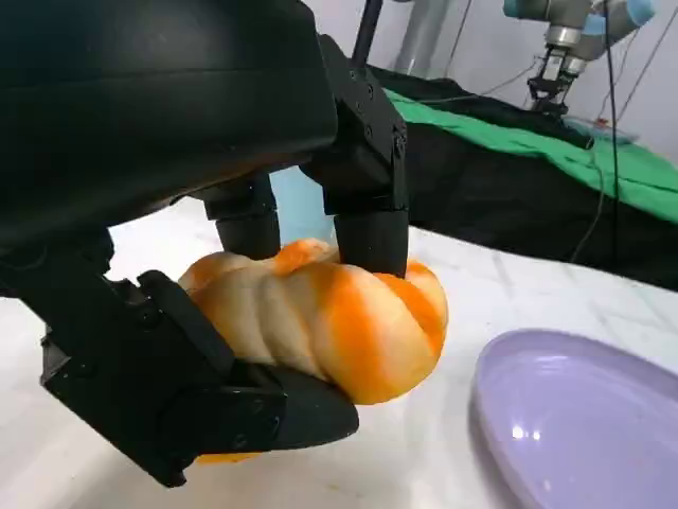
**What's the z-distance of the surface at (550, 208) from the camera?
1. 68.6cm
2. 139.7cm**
1

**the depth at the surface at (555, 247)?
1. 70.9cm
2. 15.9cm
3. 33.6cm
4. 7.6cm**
1

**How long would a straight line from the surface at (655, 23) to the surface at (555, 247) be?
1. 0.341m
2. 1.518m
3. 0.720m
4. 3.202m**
2

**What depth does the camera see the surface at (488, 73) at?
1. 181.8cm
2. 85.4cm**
1

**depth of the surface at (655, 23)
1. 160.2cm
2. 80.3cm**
1

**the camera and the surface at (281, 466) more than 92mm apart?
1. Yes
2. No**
1

